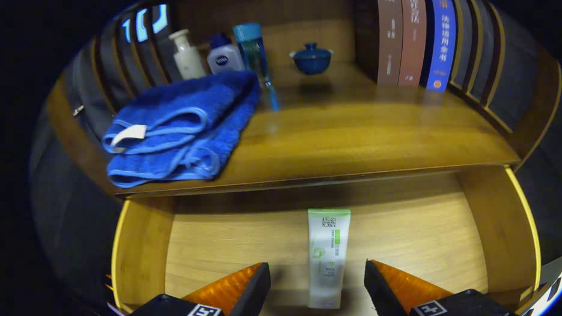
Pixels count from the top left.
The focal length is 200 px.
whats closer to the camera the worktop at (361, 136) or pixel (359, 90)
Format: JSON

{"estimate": "worktop at (361, 136)"}

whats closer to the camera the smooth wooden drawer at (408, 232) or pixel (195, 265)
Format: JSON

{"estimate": "smooth wooden drawer at (408, 232)"}

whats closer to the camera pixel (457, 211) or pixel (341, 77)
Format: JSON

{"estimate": "pixel (457, 211)"}

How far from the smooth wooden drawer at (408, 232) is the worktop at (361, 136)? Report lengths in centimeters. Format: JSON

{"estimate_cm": 15.4}

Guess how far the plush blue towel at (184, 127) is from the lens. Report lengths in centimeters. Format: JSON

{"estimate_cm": 17.3}

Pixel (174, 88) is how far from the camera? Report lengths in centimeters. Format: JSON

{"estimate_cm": 23.2}

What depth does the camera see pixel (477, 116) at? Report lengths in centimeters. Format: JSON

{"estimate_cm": 17.2}

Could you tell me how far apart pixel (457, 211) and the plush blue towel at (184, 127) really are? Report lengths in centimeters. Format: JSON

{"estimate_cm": 36.3}

